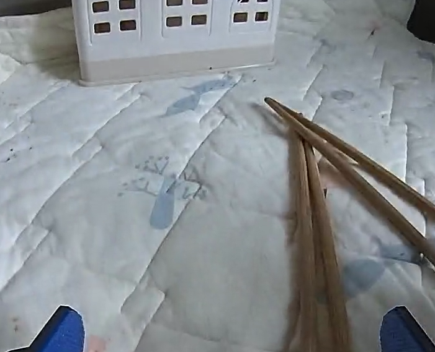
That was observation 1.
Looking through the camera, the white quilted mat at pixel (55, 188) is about 219 mm away.
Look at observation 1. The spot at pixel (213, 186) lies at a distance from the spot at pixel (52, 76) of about 222 mm.
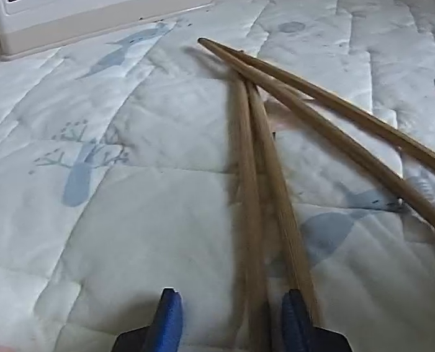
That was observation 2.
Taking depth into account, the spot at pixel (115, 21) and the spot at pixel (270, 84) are 157 mm apart.
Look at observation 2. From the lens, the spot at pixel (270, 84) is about 210 mm away.
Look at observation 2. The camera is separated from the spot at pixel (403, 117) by 202 mm.
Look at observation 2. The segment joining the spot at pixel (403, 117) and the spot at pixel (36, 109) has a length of 219 mm.
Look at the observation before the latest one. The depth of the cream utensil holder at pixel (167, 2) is 297 mm.
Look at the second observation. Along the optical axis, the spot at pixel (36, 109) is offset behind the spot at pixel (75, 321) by 92 mm.
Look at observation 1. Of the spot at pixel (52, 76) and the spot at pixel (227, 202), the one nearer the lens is the spot at pixel (227, 202).
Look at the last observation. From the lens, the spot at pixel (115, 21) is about 288 mm away.
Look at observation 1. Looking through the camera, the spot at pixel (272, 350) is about 147 mm away.
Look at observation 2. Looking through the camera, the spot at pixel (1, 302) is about 125 mm away.
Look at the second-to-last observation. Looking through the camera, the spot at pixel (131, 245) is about 188 mm away.
